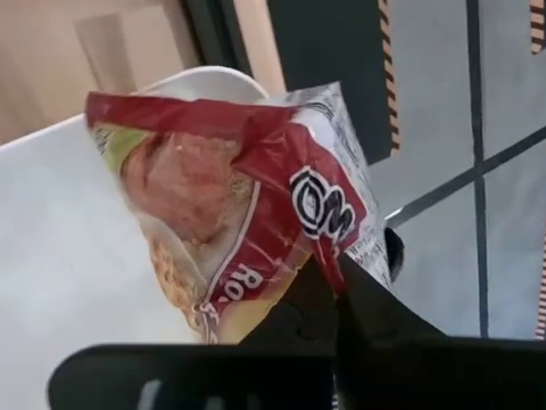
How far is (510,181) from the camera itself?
5.939 ft

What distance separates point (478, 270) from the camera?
1.903 m

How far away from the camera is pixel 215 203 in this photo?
0.344ft

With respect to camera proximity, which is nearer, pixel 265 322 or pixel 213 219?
pixel 265 322

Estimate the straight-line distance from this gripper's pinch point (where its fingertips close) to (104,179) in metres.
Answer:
0.123

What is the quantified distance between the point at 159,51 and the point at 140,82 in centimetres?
1.8

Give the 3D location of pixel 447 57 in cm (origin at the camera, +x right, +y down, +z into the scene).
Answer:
(67.8, -57.2, 139.3)

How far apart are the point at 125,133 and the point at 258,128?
0.044 m

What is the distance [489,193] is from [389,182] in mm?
686

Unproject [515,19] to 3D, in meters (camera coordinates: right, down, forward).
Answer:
(1.031, -0.786, 1.507)

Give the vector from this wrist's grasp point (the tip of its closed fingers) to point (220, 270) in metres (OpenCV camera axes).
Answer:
(-0.031, 0.000, 0.001)

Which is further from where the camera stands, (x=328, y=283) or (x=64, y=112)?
(x=64, y=112)

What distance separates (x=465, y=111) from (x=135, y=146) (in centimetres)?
169.3

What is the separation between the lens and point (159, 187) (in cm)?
11.2

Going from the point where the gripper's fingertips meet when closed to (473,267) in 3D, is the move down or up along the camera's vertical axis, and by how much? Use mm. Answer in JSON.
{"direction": "down", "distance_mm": 307}

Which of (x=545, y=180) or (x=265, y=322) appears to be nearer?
(x=265, y=322)

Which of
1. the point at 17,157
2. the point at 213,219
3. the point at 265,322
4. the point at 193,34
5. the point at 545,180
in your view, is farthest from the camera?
the point at 545,180

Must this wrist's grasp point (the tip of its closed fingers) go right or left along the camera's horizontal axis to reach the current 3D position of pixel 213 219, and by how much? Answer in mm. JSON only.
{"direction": "left", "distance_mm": 32}

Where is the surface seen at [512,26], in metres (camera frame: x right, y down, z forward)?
(1.018, -0.758, 1.509)

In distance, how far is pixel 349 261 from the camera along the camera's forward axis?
0.097 meters

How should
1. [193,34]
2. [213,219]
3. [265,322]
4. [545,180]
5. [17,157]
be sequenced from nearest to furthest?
[265,322]
[213,219]
[17,157]
[193,34]
[545,180]

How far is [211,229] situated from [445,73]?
1565 millimetres

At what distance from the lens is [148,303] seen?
206 millimetres

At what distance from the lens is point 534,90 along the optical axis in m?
1.696

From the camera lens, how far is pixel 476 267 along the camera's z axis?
1.881 m

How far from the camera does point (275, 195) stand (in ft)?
0.311

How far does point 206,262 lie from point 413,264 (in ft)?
5.529
